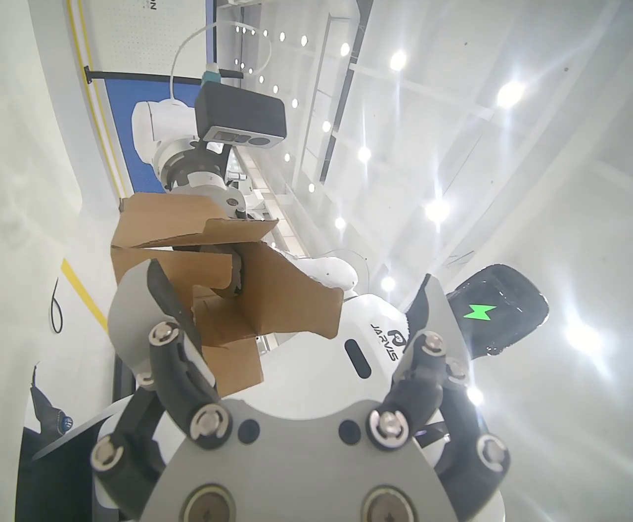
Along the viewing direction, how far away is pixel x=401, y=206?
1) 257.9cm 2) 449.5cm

2

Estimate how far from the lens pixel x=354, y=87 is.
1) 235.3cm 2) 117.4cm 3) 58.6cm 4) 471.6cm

4

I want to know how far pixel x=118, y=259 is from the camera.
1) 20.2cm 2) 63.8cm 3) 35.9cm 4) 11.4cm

4

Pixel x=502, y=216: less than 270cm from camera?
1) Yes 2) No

2

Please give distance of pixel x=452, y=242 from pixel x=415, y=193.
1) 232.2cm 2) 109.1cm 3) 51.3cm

2

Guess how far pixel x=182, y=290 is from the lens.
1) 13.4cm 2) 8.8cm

1

